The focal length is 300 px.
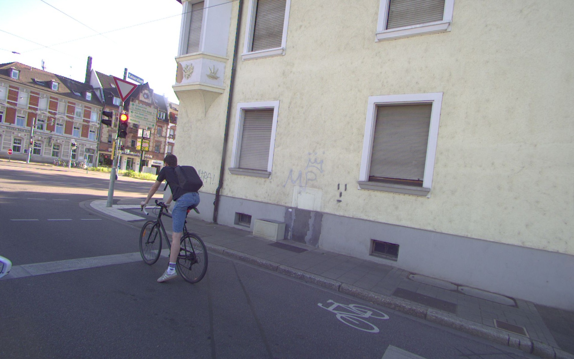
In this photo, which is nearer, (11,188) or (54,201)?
(54,201)

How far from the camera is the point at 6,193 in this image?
10100 mm

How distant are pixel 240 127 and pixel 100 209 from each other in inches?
210

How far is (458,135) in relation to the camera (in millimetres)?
5862

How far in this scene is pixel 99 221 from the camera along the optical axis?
25.7 feet

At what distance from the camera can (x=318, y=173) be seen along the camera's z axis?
741 centimetres

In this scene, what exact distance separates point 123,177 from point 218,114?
2593 centimetres

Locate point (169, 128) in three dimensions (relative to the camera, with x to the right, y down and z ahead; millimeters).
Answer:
(-26841, -12944, 66759)

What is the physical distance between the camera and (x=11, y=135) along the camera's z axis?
44.1 meters

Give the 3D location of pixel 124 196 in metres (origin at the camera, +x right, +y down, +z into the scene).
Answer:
(-8.21, 0.41, 14.81)

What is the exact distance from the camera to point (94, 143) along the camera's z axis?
53760 millimetres

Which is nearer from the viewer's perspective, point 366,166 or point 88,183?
point 366,166

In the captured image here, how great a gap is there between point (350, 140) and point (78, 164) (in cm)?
5919

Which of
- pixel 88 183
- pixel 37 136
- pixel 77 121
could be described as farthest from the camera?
pixel 77 121

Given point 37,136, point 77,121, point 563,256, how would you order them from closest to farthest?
point 563,256 < point 37,136 < point 77,121

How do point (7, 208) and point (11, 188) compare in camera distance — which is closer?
point (7, 208)

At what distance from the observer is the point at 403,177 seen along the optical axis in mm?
6524

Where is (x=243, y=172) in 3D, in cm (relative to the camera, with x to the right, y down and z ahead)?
(-128, -43, 852)

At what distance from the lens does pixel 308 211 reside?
7.44 meters

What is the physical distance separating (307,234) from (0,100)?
186 feet

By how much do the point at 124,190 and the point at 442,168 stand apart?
56.8 feet

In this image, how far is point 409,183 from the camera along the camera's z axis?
6444mm

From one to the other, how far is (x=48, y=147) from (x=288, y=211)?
56729 mm
